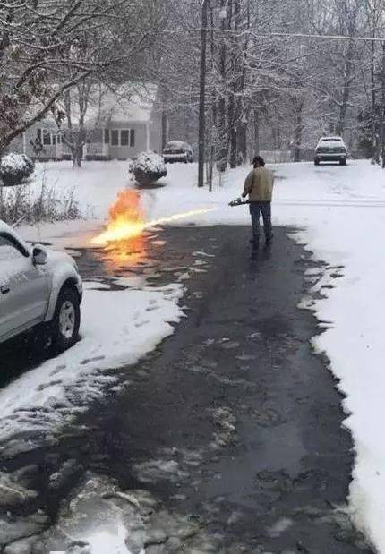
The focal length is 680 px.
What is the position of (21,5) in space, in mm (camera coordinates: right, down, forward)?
(-2750, -4351, 10844)

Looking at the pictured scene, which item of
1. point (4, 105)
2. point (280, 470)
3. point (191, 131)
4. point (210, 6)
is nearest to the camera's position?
point (280, 470)

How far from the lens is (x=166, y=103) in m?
38.2

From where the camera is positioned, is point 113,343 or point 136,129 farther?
point 136,129

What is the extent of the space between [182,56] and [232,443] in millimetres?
31752

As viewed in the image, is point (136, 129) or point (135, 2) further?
point (136, 129)

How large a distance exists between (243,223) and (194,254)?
5826 millimetres

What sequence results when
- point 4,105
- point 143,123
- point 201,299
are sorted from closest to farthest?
1. point 201,299
2. point 4,105
3. point 143,123

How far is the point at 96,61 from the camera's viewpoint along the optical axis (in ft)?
54.4

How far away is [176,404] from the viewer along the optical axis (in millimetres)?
5719

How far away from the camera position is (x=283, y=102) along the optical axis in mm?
38094

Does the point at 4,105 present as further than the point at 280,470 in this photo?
Yes

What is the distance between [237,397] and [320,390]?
31.2 inches

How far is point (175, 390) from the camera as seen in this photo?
6.07 m

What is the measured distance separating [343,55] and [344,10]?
12.0ft

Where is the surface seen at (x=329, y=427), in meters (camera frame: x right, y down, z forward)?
(1.06, 1.17, 5.27)

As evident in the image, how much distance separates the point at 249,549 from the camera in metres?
3.61

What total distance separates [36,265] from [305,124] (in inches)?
2068

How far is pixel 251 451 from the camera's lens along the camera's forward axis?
15.8ft

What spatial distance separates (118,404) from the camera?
5.70 meters

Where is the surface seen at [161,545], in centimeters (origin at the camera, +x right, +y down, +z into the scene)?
(-17, 144, 362)

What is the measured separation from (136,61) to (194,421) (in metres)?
14.4

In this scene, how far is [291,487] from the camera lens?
14.1 feet
